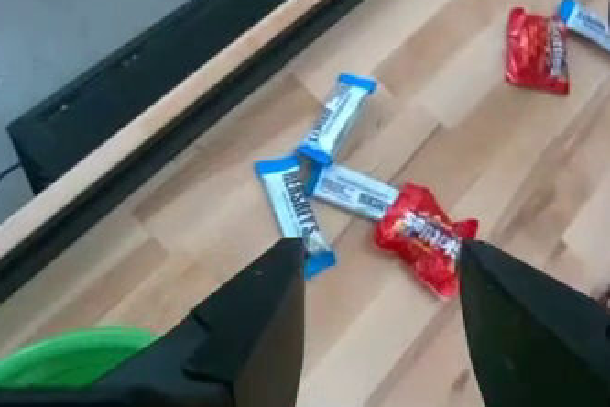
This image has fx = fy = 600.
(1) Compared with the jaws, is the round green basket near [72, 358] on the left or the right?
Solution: left
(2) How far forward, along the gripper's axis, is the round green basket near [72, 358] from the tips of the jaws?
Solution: 13.9 cm
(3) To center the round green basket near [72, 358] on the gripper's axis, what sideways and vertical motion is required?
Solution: left by 13.6 cm, then down by 13.2 cm
